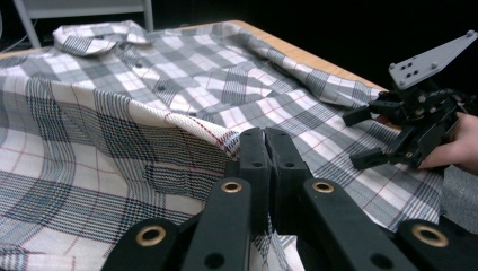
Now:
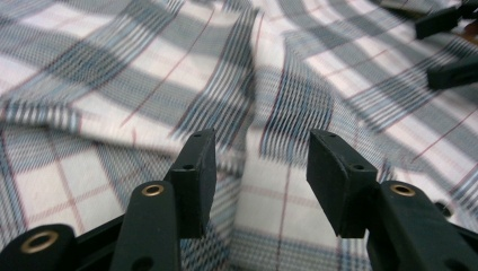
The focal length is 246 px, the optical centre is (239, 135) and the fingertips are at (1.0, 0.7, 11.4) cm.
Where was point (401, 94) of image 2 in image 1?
[335, 175]
